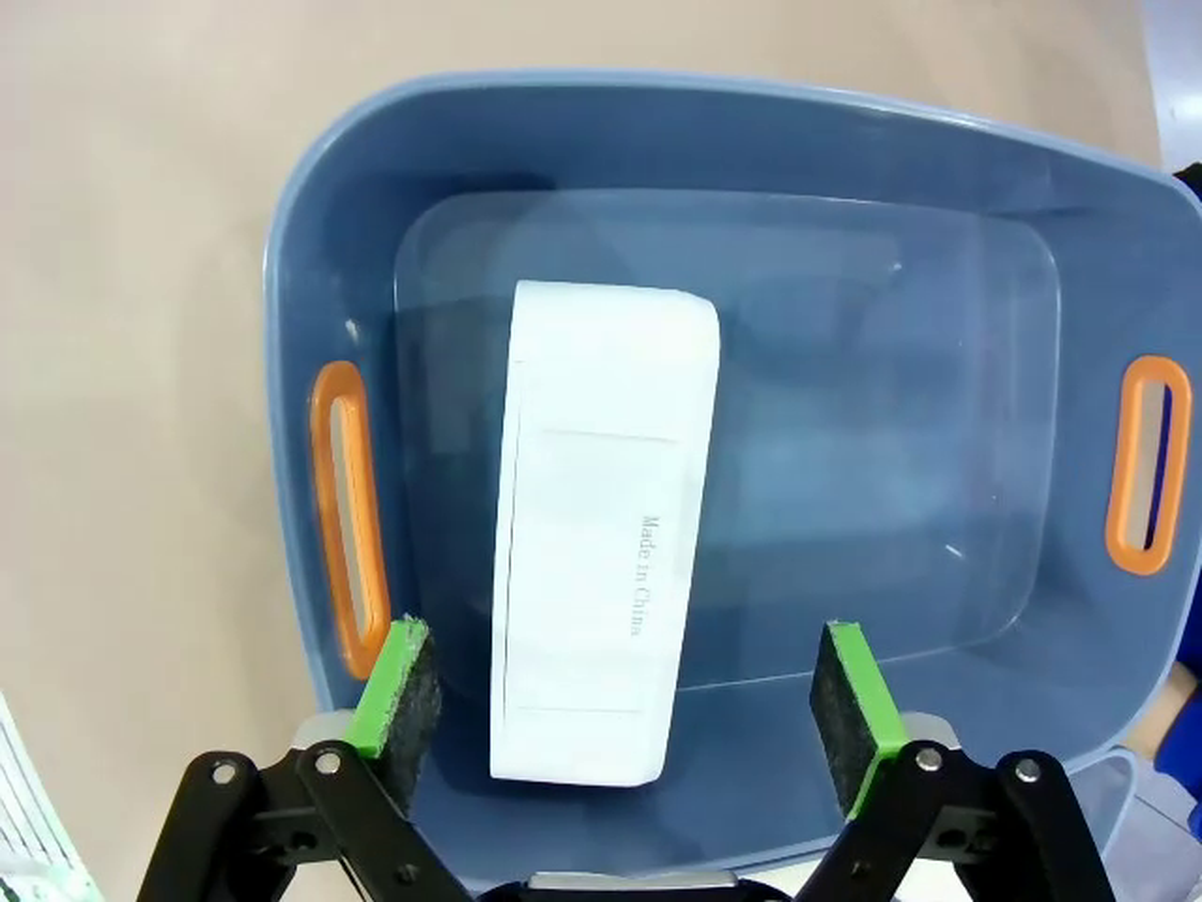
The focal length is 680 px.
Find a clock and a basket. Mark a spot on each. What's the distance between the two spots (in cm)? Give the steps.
Clock: at (601, 527), depth ≈ 15.4 cm
Basket: at (752, 134), depth ≈ 15.5 cm
Offset in the image plane ≈ 10.4 cm
Depth offset = 15.5 - 15.4 = 0.1 cm
Straight-line distance = √(offset in the image plane² + depth offset²) = √(10.4² + 0.1²) = 10.4 cm
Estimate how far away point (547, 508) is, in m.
0.15
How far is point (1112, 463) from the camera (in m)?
0.21
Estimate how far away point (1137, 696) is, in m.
0.19
